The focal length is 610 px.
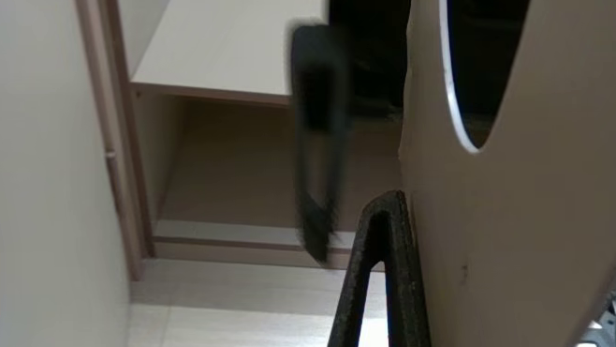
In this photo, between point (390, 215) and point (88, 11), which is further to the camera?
point (88, 11)

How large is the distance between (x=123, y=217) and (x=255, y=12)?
49.2 centimetres

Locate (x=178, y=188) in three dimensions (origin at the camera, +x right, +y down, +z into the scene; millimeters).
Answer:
(-268, 34, 1324)

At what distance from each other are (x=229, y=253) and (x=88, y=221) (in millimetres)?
372

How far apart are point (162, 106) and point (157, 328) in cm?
43.2

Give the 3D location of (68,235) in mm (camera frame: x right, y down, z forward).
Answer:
(-316, 85, 841)

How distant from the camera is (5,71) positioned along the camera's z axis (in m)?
0.670

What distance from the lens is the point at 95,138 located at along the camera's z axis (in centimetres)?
100.3

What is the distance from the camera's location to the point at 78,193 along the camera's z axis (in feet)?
2.954

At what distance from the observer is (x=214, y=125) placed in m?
1.503

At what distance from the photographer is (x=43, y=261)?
74.2 centimetres

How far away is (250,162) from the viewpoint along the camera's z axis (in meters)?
1.423

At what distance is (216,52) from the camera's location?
116.3 centimetres

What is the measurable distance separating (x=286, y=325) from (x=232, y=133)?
0.516 metres

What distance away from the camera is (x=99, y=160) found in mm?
1022

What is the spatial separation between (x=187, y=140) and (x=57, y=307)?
2.319 ft

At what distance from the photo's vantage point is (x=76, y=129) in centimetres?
90.7

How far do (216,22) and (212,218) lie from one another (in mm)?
383

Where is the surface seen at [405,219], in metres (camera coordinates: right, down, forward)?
(0.021, 0.010, 0.126)
